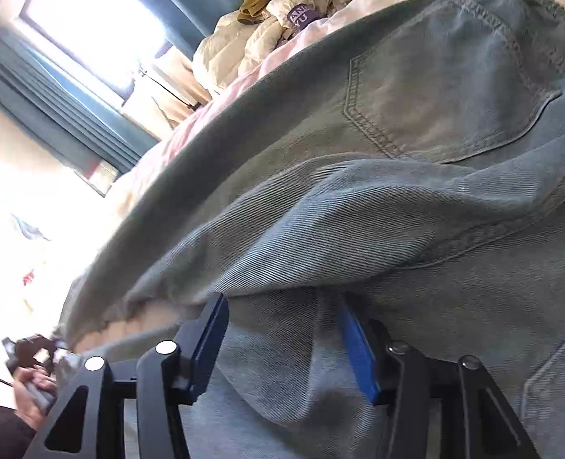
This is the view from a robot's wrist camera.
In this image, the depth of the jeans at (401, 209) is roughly 3.5in.
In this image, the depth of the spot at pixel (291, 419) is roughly 3.6in.
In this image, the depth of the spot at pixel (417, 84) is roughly 5.3in.
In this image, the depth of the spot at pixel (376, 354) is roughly 2.7in.
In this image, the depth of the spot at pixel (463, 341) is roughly 3.2in.
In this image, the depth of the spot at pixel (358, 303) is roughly 3.9in.
